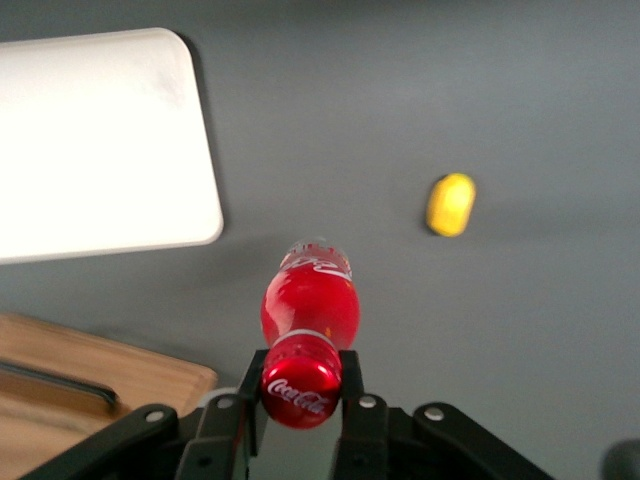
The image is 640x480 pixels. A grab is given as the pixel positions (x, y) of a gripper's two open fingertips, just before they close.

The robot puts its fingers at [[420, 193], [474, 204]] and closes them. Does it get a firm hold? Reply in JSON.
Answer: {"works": true}

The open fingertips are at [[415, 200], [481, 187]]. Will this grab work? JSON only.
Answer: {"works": true}

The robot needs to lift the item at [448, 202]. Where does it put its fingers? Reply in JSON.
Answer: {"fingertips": [[415, 213], [478, 190]]}

